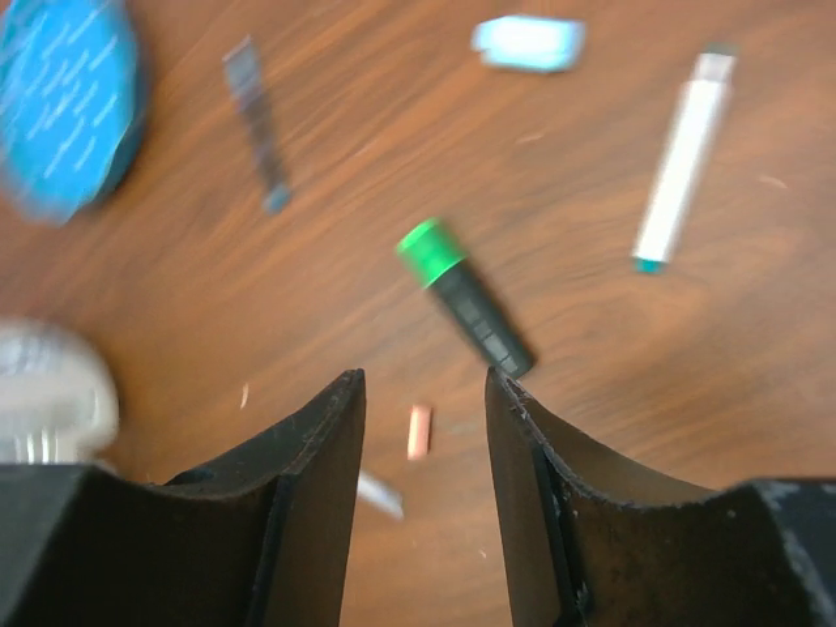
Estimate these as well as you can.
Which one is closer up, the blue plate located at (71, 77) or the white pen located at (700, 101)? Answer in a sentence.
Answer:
Checking the blue plate located at (71, 77) against the white pen located at (700, 101), the one with less depth is the white pen.
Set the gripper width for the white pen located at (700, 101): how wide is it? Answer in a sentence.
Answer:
Width-wise, the white pen located at (700, 101) comes in at 1.8 cm.
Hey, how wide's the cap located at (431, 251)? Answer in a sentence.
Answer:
The cap located at (431, 251) is approximately 3.0 cm in width.
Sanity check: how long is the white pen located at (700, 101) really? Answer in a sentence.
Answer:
The longest visible dimension of the white pen located at (700, 101) is 11.1 cm.
